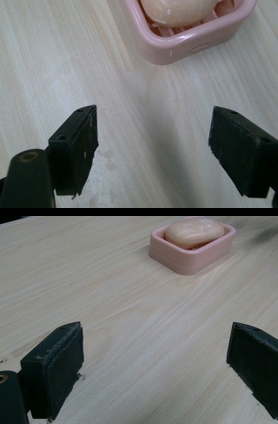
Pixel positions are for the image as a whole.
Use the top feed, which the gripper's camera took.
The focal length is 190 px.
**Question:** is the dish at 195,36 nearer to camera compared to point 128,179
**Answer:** yes

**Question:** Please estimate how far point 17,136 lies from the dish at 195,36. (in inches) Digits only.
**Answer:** 6.5

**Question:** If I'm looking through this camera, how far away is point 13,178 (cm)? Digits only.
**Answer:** 5.5

